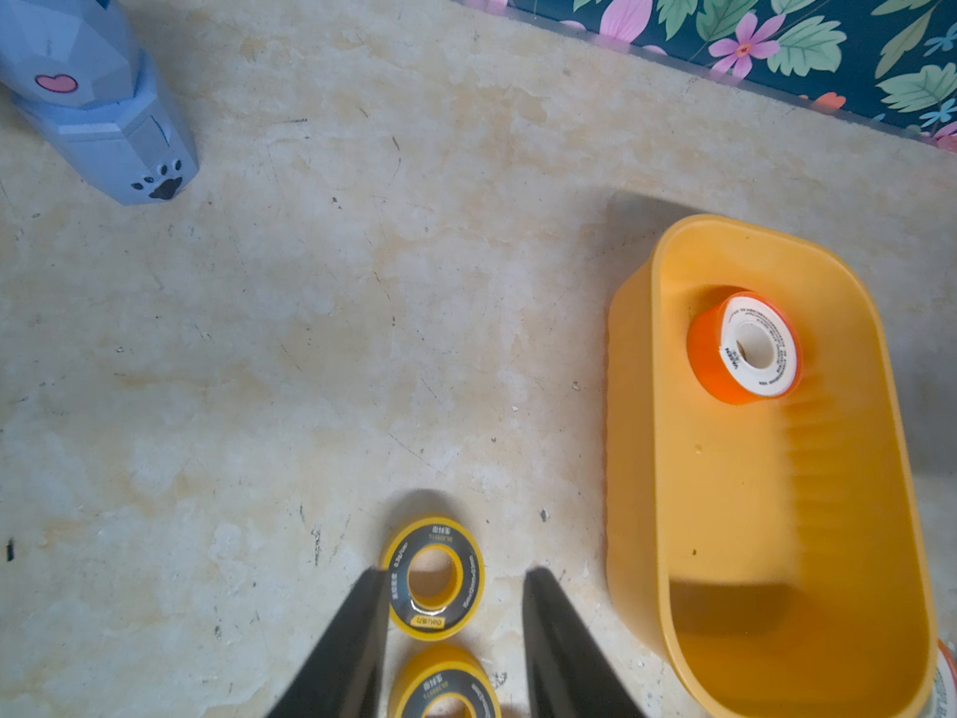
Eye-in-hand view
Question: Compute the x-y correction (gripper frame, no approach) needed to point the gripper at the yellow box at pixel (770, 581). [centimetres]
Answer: 20 cm to the right, 15 cm down.

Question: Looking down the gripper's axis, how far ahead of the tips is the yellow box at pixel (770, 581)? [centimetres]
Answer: 11 cm.

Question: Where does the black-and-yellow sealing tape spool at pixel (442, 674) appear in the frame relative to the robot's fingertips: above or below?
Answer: Below.

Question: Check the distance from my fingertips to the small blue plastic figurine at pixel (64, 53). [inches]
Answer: 9 in.

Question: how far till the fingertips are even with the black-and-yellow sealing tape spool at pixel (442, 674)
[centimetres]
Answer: 5 cm.

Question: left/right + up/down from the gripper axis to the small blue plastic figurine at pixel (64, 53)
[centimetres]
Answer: 16 cm to the left, 12 cm up.

